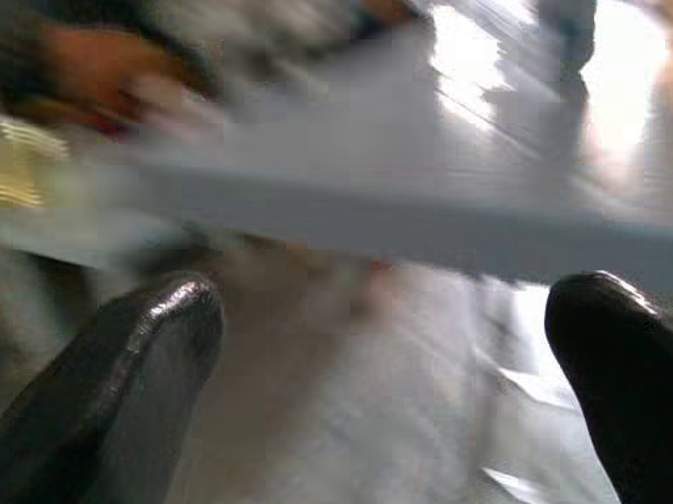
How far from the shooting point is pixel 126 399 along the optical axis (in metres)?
0.064

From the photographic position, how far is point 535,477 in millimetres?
905

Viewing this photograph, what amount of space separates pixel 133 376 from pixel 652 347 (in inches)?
2.74

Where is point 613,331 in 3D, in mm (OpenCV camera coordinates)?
(44, 13, 82)

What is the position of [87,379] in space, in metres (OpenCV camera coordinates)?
(-0.029, 0.015, 0.063)

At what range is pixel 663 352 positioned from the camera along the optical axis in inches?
2.78

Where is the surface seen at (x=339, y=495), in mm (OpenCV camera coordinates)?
(6, 433, 932)

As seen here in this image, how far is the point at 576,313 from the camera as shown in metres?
0.092

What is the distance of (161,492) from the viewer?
0.079 meters

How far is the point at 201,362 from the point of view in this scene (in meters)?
0.097

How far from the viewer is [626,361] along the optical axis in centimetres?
7.9

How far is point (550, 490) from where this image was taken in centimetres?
88.4

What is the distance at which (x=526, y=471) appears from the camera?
917 mm
